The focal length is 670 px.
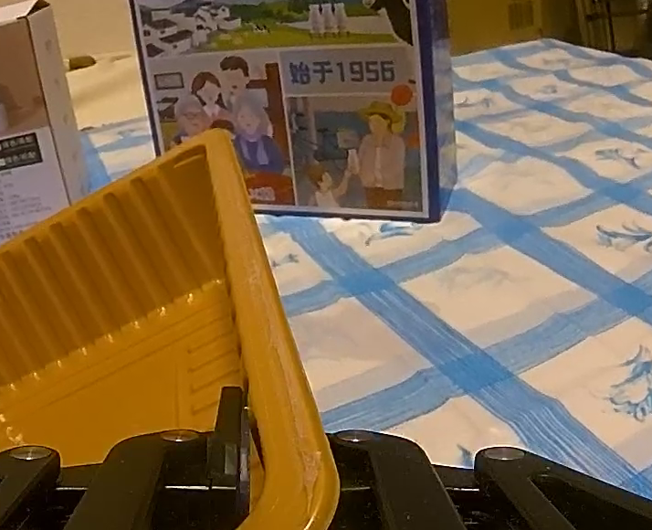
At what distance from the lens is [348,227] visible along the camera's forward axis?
48.7 centimetres

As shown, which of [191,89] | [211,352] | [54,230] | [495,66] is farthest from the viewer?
[495,66]

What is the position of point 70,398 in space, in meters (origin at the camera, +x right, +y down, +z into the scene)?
(-0.114, 0.061, 0.289)

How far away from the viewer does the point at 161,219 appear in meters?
0.307

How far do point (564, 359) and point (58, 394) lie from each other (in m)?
0.243

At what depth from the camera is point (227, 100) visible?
49.4 cm

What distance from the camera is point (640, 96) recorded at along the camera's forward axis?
0.720 m

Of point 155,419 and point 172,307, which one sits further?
point 172,307

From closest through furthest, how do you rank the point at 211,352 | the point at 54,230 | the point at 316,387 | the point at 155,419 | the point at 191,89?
the point at 155,419, the point at 211,352, the point at 54,230, the point at 316,387, the point at 191,89

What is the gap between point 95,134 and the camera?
78.6cm

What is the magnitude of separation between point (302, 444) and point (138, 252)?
0.226 metres

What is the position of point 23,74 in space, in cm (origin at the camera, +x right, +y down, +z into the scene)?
(-22.7, -14.4, 46.5)

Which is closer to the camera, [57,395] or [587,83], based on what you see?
[57,395]

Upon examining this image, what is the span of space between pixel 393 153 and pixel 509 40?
2.131ft

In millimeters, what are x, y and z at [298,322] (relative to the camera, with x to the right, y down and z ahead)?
(-16, 32, 385)

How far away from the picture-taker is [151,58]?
0.497 meters

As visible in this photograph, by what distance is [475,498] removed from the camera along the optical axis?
0.288 ft

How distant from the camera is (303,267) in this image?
0.440 metres

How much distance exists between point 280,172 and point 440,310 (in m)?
0.186

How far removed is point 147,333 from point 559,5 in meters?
1.420

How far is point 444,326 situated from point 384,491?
0.284 metres

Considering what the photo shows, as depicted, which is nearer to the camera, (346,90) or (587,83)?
(346,90)

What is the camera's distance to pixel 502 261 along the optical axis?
420 millimetres
